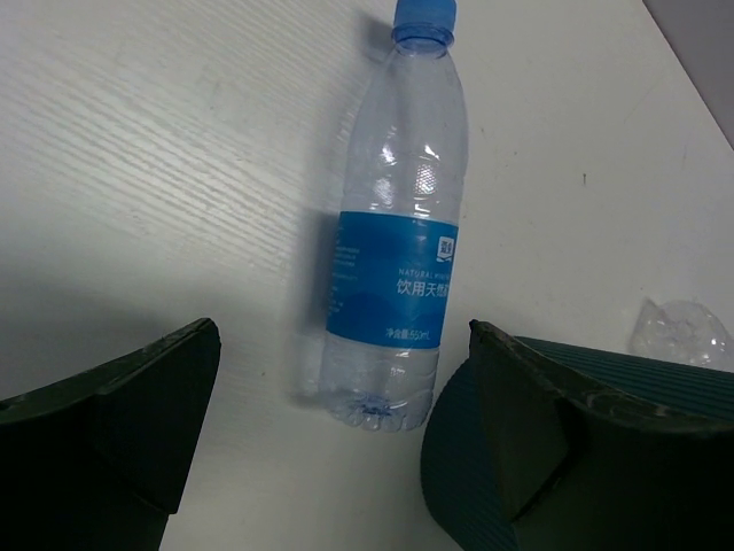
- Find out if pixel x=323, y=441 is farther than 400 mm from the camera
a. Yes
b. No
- b
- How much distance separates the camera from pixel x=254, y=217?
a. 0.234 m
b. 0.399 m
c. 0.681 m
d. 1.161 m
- a
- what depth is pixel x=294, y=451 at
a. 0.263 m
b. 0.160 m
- a
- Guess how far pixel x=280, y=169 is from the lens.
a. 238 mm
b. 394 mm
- a
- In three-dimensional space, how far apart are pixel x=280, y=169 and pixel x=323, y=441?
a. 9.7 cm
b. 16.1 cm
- b
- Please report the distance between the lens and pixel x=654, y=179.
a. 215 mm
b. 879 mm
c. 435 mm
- c
